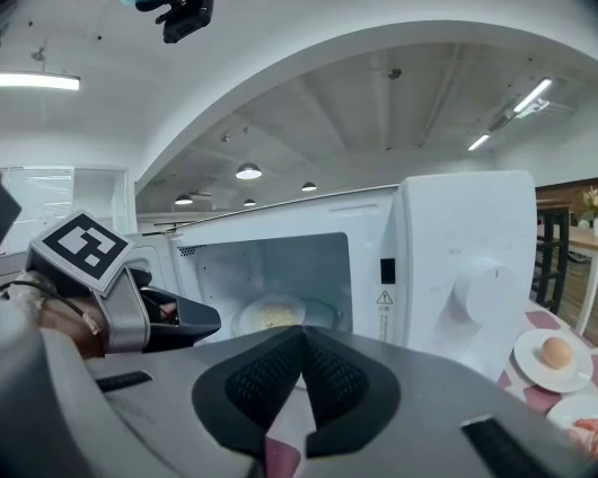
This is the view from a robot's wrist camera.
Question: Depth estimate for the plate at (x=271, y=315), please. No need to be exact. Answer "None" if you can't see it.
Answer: roughly 31 centimetres

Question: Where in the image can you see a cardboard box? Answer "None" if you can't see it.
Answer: None

